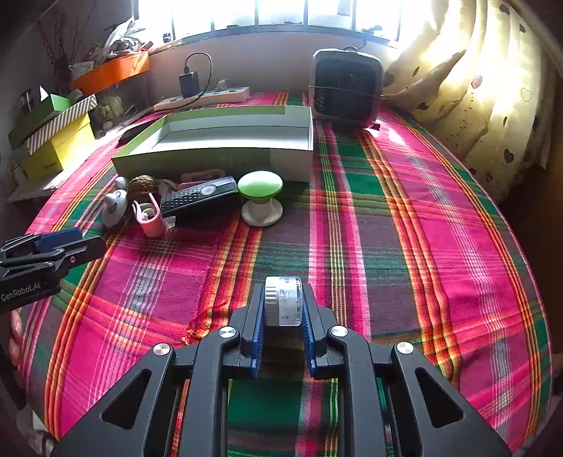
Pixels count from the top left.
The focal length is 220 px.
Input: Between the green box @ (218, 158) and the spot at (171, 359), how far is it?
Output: 17 centimetres
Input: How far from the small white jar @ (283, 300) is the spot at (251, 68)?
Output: 65 centimetres
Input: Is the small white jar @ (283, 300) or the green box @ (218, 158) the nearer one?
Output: the small white jar
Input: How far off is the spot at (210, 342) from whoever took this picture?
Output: 7 centimetres
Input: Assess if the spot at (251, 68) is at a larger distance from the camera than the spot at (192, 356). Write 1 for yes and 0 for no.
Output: 1
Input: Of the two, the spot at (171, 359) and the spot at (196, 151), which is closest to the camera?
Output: the spot at (171, 359)
